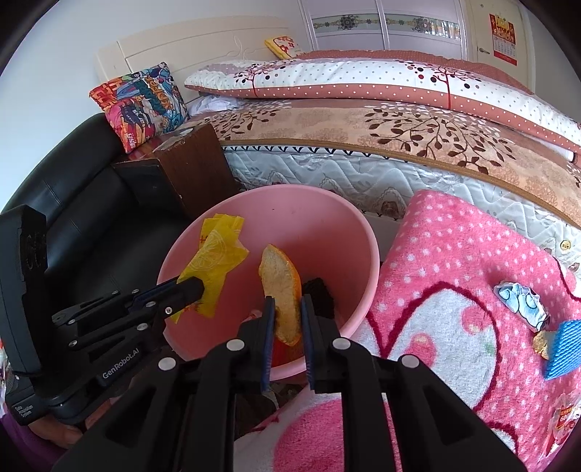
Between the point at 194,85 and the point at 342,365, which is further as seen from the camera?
the point at 194,85

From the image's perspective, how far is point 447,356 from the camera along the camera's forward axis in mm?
131

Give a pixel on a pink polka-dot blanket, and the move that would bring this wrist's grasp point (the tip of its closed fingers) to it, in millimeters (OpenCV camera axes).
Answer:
[454, 261], offset (163, -22, 47)

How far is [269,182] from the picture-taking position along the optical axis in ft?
2.03

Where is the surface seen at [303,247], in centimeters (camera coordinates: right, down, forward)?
(2.2, 0.1, 32.4)

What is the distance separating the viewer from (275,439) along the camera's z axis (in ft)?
0.38

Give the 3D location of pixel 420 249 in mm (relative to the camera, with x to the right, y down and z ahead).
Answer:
(126, 2, 188)

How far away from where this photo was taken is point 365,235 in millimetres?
192

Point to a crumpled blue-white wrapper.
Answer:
(521,301)

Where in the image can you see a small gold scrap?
[543,341]

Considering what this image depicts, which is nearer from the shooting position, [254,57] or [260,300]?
[260,300]

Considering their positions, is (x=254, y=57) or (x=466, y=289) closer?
(x=466, y=289)

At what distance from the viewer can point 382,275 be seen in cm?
18.9

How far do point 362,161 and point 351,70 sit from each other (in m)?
0.32

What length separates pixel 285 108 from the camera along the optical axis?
0.57 metres

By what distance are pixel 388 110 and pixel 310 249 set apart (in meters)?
0.41

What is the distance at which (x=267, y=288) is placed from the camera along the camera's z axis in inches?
5.39

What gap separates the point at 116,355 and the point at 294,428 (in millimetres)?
126

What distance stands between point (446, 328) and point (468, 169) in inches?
12.99

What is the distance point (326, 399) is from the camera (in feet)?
0.43

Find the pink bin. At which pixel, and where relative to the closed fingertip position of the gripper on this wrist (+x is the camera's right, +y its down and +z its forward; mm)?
(327,218), offset (44, -69, 125)
